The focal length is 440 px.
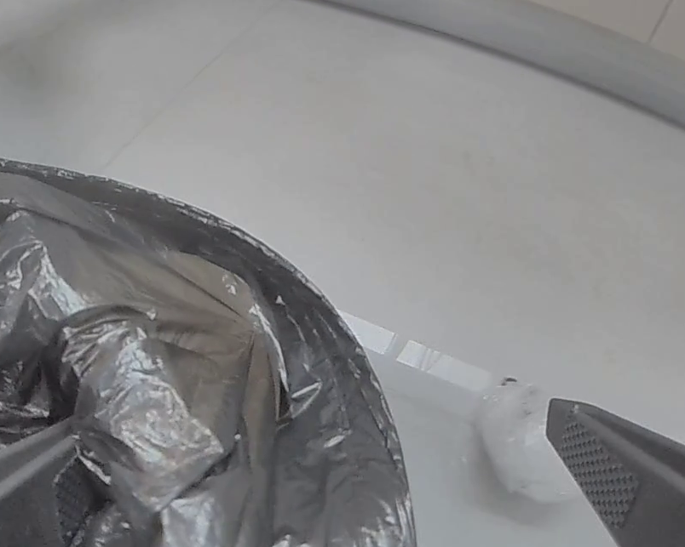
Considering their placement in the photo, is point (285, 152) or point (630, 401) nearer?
point (630, 401)

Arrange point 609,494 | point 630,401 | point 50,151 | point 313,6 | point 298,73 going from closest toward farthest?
point 609,494, point 630,401, point 50,151, point 298,73, point 313,6

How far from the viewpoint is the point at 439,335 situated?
0.346 metres

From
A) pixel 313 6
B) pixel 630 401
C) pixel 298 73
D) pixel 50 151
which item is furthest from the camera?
pixel 313 6

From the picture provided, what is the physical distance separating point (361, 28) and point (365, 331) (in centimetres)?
42.0

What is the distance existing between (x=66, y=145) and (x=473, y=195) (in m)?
0.427

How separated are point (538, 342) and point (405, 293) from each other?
116 millimetres

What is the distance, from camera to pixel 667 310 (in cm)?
36.4

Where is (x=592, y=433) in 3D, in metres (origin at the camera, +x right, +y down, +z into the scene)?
(0.048, 0.033, 0.080)

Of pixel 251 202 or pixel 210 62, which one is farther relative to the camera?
pixel 210 62

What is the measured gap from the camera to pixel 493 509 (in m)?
0.287

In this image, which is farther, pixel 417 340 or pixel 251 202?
pixel 251 202

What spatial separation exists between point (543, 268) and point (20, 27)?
2.598ft

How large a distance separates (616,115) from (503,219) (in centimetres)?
26.3

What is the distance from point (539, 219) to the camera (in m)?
0.403

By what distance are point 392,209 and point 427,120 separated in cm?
13.1

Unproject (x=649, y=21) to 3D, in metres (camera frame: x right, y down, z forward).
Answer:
(0.331, -0.250, 0.362)

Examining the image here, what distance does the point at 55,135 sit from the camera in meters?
0.417

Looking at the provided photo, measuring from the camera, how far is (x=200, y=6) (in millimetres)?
551

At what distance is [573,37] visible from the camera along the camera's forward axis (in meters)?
0.462

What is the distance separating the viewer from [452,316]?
0.354 metres

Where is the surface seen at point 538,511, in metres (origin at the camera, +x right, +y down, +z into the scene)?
(0.136, 0.171, 0.287)

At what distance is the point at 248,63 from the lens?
489mm
